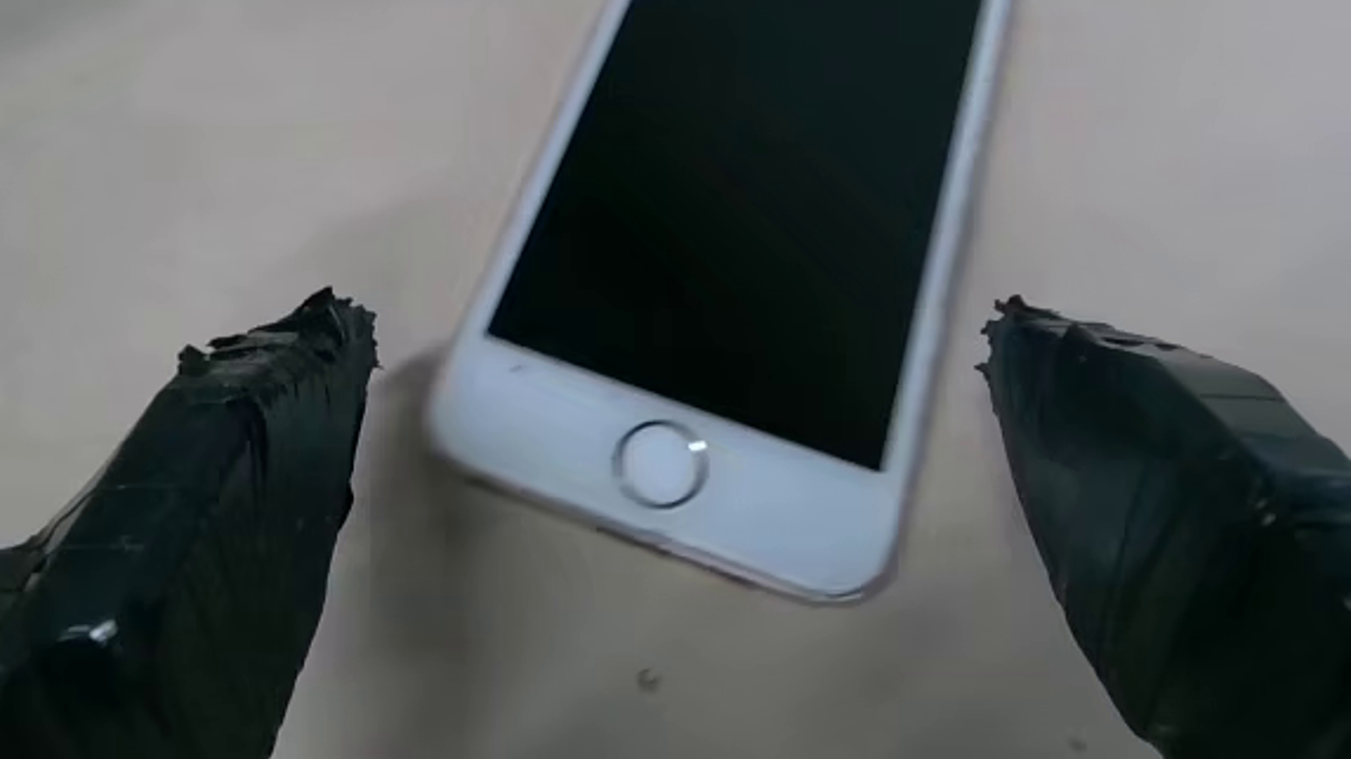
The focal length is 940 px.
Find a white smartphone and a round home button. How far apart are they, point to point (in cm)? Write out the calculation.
White smartphone: pixel (694, 354), depth ≈ 10.7 cm
Round home button: pixel (661, 458), depth ≈ 10.1 cm
Difference in the image plane ≈ 1.2 cm
Depth difference = 10.7 - 10.1 = 0.6 cm
Straight-line distance = √(difference in the image plane² + depth difference²) = √(1.2² + 0.6²) = 1.3 cm
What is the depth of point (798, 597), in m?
0.10
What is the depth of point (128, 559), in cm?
5.6
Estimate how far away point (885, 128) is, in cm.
12.2
